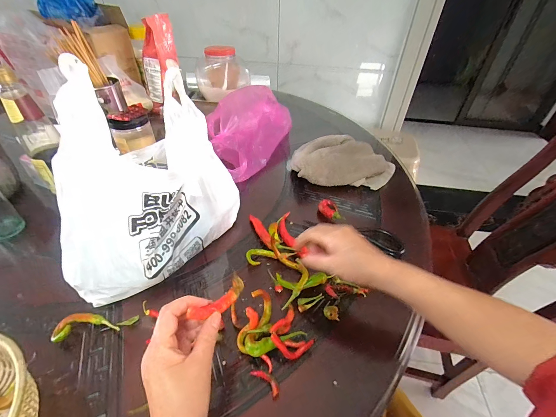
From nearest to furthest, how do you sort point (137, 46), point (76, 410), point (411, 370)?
point (76, 410), point (137, 46), point (411, 370)

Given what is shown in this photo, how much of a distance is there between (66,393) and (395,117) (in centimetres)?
146.3

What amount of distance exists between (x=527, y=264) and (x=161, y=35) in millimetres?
1244

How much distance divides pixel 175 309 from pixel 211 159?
28.3 centimetres

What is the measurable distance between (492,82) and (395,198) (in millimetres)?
2030

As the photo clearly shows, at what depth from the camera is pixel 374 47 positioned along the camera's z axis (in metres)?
1.208

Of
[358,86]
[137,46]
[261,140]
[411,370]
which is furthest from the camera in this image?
[358,86]

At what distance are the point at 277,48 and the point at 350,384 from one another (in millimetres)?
1318

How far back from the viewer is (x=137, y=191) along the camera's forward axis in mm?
347

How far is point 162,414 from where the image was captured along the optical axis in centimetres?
21.7

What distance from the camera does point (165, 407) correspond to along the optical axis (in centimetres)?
21.9

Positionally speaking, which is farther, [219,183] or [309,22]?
[309,22]

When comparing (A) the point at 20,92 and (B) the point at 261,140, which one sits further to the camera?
(B) the point at 261,140

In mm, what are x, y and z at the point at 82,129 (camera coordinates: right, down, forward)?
(-230, -93, 316)

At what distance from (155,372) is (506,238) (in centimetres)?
87.5

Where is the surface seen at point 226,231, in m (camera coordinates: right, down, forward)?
(-0.099, 0.045, 0.520)

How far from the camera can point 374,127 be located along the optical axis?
1398 millimetres

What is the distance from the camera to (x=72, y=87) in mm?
291

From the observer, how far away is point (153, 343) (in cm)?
23.9

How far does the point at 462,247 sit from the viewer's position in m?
0.887

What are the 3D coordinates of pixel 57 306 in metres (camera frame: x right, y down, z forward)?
(-0.336, 0.150, 0.410)

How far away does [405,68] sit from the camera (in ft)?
3.945
